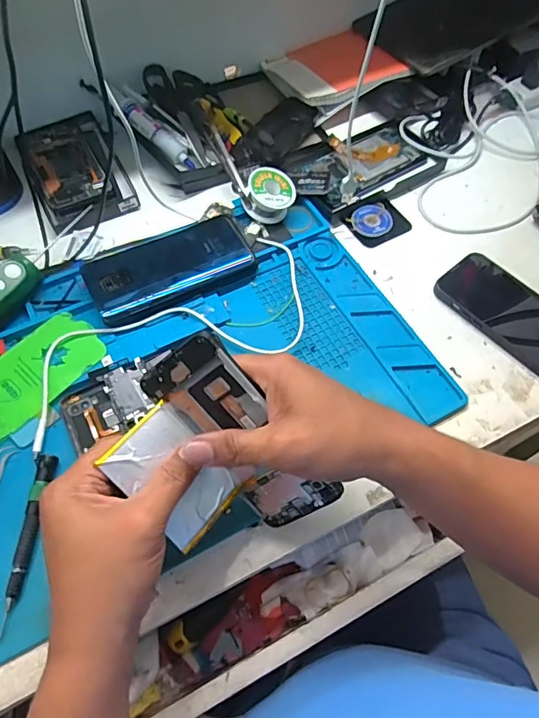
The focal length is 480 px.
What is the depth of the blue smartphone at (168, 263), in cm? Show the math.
Opposite edges: (91, 298), (244, 237)
Real span parallel to the image plane: about 16.9 cm
Span in pixels = sqrt((244 - 91)^2 + (298 - 237)^2) = 165 px
Distance = focal length * real span / span in pixels = 480 * 16.9 / 165 = 49.2 cm
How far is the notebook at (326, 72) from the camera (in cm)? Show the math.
Opposite edges: (261, 63), (410, 73)
Real span parallel to the image plane: about 20.0 cm
Span in pixels = sqrt((410 - 261)^2 + (73 - 63)^2) = 149 px
Distance = focal length * real span / span in pixels = 480 * 20.0 / 149 = 64.4 cm
